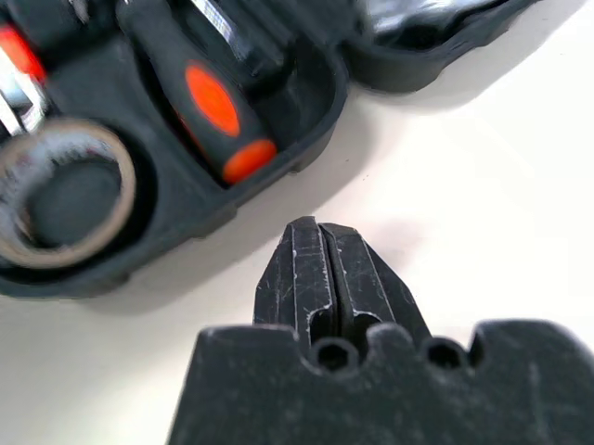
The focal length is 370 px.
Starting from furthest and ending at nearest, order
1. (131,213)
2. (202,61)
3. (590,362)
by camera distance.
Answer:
(202,61) → (131,213) → (590,362)

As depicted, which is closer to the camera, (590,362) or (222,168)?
(590,362)

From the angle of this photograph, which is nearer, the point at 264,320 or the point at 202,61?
the point at 264,320

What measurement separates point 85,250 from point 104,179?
0.03 meters

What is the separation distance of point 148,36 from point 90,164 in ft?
0.19

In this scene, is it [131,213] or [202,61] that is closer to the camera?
[131,213]

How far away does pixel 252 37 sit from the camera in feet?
0.49

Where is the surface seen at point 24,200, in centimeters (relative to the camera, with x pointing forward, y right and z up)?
(13.2, -9.7, 0.8)

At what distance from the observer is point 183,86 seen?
0.14 metres

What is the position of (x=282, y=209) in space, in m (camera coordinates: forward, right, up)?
(0.142, -0.003, 0.005)

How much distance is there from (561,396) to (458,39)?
13.7 cm

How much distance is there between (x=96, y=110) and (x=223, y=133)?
51 mm

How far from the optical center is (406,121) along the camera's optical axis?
0.15m

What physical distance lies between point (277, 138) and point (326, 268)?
8.8 cm

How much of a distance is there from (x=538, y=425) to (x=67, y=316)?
0.465ft

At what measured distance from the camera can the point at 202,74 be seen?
0.465ft

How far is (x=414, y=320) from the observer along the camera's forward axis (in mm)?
63

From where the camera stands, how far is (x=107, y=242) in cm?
12.2

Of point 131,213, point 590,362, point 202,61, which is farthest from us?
point 202,61

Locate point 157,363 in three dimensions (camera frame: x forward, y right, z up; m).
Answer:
(0.125, -0.046, -0.048)

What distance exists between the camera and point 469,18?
0.491 ft

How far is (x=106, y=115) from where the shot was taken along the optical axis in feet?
0.46

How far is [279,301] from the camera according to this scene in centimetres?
6.7
